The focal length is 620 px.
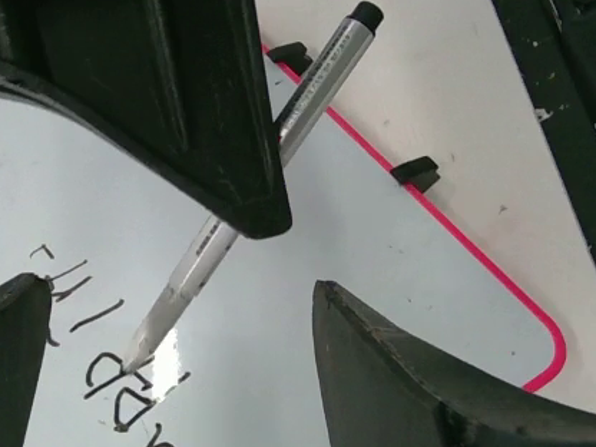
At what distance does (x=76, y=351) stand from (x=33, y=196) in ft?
0.429

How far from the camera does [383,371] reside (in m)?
0.093

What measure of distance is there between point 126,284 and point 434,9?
12.12 inches

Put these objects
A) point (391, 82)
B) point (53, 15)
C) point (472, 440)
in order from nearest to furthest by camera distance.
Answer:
point (472, 440)
point (53, 15)
point (391, 82)

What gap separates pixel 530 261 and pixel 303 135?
0.272 m

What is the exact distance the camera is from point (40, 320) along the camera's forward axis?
0.453 feet

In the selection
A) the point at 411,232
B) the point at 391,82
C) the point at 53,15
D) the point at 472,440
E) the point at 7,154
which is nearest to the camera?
the point at 472,440

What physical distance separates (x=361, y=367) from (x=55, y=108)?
0.106 metres

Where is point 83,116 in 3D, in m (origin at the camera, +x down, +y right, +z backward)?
(-0.028, -0.055, -0.154)

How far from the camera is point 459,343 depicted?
369mm

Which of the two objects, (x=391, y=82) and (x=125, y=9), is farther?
(x=391, y=82)

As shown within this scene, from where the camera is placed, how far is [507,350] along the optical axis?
1.207ft

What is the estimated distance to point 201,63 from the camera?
0.531 ft

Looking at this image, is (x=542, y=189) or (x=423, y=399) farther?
(x=542, y=189)

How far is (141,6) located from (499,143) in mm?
336

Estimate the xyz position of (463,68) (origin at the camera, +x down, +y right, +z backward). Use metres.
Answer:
(-0.111, 0.115, -0.465)

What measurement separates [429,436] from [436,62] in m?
0.434

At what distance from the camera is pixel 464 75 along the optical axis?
46.3 centimetres

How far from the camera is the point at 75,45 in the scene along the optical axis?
151 mm

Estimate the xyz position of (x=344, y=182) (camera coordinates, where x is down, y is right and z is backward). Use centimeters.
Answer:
(-2.8, 3.0, -43.4)

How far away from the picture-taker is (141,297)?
37.9cm

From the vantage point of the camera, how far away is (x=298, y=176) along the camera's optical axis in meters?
0.438

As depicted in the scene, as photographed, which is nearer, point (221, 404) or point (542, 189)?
point (221, 404)
